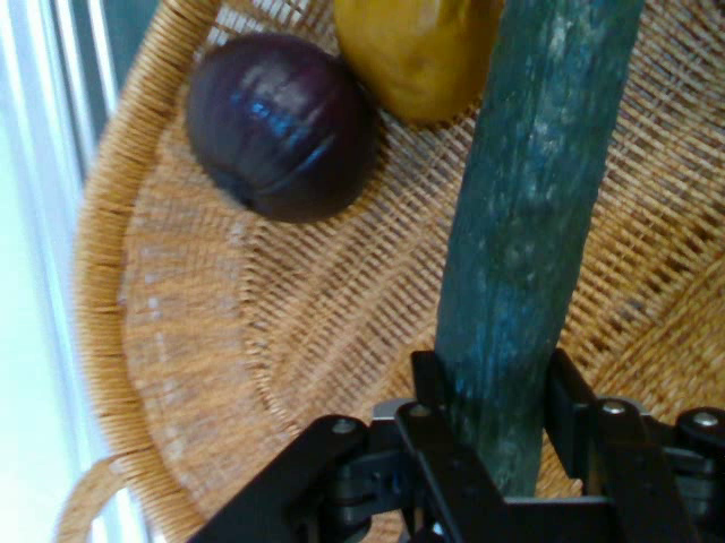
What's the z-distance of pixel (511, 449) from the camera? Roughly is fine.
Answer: From the viewpoint of this photo, pixel (511, 449) is 17 cm away.
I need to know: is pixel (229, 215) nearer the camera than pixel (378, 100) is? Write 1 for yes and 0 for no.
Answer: 0
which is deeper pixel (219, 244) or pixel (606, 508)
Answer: Looking at pixel (219, 244) and pixel (606, 508), the one further back is pixel (219, 244).
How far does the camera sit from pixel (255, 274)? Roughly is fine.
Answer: The distance from the camera to pixel (255, 274) comes out to 36 cm.
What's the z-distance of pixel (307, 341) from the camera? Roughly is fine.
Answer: In this image, the depth of pixel (307, 341) is roughly 35 cm.
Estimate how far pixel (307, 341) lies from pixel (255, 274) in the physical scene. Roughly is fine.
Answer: The Euclidean distance from pixel (255, 274) to pixel (307, 341) measures 5 cm.
